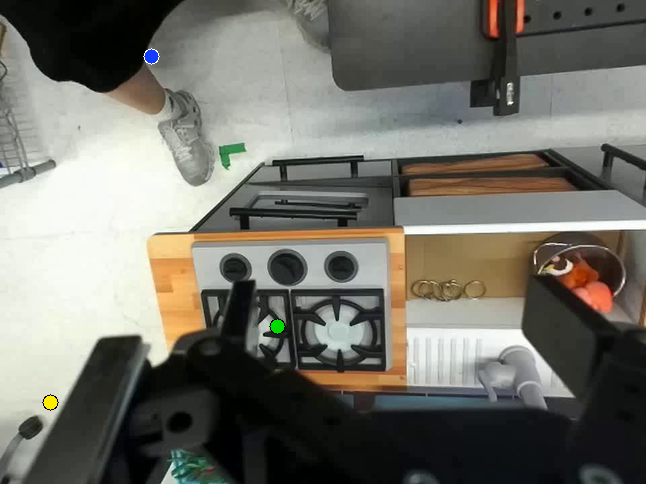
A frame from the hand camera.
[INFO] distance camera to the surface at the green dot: 0.78 m.
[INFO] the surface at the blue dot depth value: 1.26 m.
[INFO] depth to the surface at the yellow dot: 1.78 m.
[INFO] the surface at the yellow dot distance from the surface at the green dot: 1.43 m.
